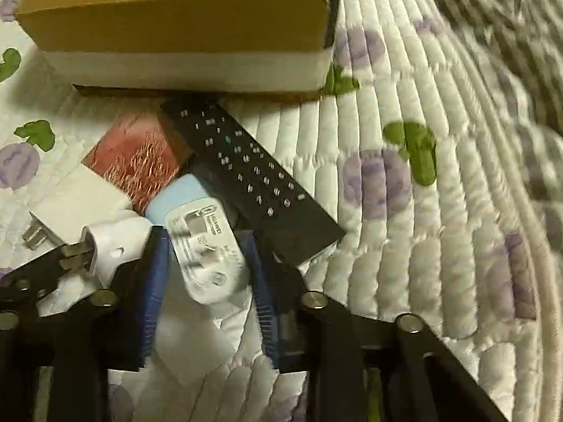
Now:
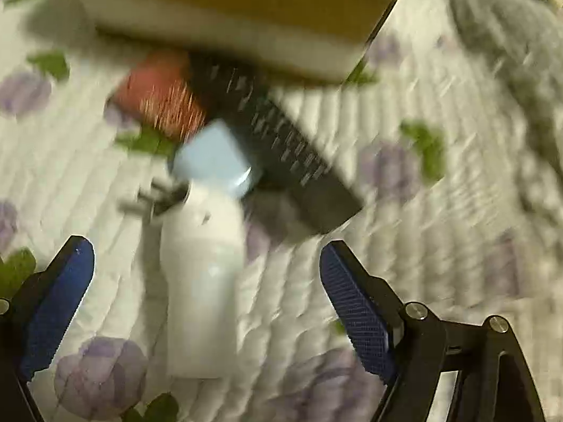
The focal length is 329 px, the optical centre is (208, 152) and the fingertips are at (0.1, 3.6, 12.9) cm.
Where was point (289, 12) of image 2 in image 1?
[243, 32]
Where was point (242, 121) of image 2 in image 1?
[215, 159]
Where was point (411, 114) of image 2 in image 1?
[396, 114]
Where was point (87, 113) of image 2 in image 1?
[72, 175]
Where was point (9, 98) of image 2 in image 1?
[3, 171]
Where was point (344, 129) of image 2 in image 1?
[325, 145]
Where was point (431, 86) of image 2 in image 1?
[415, 77]
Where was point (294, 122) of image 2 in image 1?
[271, 149]
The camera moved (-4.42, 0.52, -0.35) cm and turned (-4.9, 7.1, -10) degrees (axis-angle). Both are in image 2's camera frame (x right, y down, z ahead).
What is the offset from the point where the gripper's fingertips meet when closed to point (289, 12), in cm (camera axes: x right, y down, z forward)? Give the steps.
In image 1: (243, 32)
Lens distortion: too large to triangulate
Depth ≈ 18.1 cm
Right of the camera ≈ 4.9 cm
Down from the camera ≈ -8.4 cm
From the fingertips = (right, down, depth) − fingertips = (4.9, -8.4, 18.1) − (0.1, 3.6, 12.9) = (4.8, -12.0, 5.2) cm
Would closing now pinch that exact spot? no
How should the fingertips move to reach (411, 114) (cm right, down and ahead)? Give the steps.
In image 1: (396, 114)
Lens distortion: too large to triangulate
Depth ≈ 20.2 cm
Right of the camera ≈ 14.6 cm
Down from the camera ≈ -2.7 cm
From the fingertips = (right, down, depth) − fingertips = (14.6, -2.7, 20.2) − (0.1, 3.6, 12.9) = (14.5, -6.3, 7.3) cm
Would closing now pinch that exact spot? no
